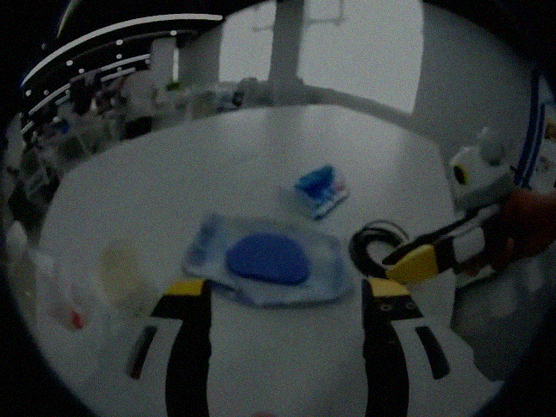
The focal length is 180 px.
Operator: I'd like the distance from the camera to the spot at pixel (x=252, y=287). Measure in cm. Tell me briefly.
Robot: Looks like 19.4 centimeters.
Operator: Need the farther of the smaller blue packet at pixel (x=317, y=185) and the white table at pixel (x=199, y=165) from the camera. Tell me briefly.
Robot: The white table is further.
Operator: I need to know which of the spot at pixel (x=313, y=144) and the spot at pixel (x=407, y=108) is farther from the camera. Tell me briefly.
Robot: The spot at pixel (x=407, y=108) is more distant.
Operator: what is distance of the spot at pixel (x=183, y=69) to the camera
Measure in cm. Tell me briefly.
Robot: I'd say 383.1 centimeters.
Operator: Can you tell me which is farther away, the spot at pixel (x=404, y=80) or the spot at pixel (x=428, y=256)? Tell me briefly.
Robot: the spot at pixel (x=404, y=80)
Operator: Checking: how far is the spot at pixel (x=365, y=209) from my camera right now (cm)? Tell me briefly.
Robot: The depth is 34.4 centimeters.
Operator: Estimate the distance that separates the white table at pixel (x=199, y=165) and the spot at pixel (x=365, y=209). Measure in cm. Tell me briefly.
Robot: 39.7 centimeters
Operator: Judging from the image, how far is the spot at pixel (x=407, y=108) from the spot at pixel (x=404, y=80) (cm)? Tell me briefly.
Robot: Approximately 35.7 centimeters.
